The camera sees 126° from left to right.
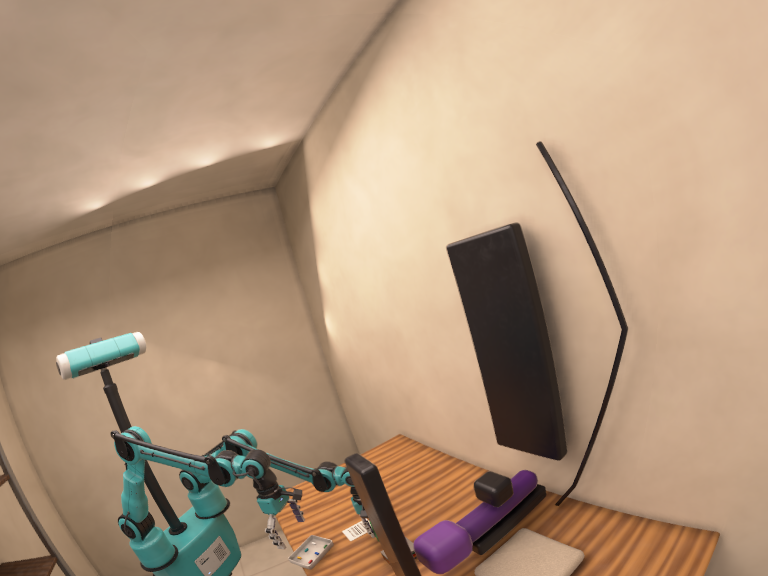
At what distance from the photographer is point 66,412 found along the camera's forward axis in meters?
1.571

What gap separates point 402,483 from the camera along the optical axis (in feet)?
4.412

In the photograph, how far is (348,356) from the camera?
215.4 cm

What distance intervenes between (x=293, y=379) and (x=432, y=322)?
4.916 ft

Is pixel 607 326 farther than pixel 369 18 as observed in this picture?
No

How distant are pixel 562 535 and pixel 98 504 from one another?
2.802 meters

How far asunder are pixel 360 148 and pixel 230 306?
1.492m

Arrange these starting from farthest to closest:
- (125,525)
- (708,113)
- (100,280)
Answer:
(100,280) > (125,525) > (708,113)

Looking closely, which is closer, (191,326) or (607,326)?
(607,326)

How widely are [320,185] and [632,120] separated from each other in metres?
1.560

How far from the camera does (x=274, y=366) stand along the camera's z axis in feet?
7.791

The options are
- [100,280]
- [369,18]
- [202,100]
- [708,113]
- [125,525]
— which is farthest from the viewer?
[100,280]

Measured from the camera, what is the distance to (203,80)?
3.331ft

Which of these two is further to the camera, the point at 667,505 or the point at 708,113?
the point at 667,505

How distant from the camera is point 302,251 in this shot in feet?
7.683

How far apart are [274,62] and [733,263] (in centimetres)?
149.3

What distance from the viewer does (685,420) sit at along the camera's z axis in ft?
1.817

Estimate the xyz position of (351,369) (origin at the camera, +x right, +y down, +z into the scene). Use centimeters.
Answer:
(-20.7, 51.8, 217.6)

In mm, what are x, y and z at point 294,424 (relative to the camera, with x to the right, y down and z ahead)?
(-659, 1006, 2386)

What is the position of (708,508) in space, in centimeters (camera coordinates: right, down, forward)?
(82.5, 56.1, 48.0)

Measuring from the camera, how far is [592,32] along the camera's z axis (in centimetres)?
51.0

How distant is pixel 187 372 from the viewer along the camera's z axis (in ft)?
6.782

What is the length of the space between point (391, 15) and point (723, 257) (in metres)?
1.222
